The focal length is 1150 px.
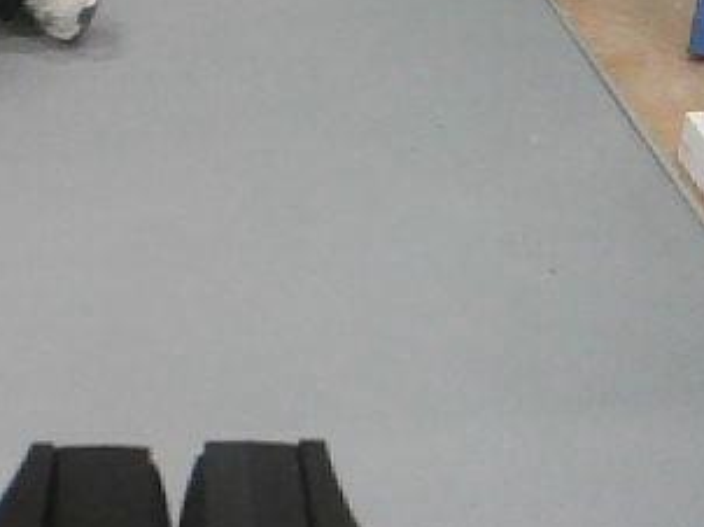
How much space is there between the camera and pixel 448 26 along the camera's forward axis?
2.143m

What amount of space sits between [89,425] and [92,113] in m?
0.746

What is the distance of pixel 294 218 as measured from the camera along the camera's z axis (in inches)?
65.87

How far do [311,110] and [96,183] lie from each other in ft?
1.278

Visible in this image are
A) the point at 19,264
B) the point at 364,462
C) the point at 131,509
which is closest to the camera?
the point at 131,509

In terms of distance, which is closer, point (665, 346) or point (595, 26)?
point (665, 346)

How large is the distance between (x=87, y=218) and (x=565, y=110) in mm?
782

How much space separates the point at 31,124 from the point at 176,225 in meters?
0.405

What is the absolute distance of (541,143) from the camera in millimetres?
1830

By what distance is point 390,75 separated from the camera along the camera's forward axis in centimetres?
199.9

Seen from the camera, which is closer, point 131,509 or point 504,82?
point 131,509

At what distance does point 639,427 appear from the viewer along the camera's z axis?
53.14 inches

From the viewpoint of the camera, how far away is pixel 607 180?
5.728 feet

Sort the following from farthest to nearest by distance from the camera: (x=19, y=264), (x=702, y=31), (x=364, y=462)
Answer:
(x=702, y=31)
(x=19, y=264)
(x=364, y=462)

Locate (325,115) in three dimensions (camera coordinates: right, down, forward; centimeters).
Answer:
(-4.3, -24.3, 190.0)

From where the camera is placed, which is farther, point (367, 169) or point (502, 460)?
point (367, 169)

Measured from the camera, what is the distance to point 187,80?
78.72 inches

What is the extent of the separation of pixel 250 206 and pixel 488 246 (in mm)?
345

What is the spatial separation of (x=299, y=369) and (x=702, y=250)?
0.575 meters

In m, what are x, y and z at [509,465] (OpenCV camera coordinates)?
(0.167, 0.218, 1.303)

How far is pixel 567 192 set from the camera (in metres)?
1.723

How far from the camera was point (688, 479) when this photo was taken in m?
1.293

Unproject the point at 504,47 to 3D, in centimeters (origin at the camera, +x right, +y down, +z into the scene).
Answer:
(26.3, -37.8, 207.3)
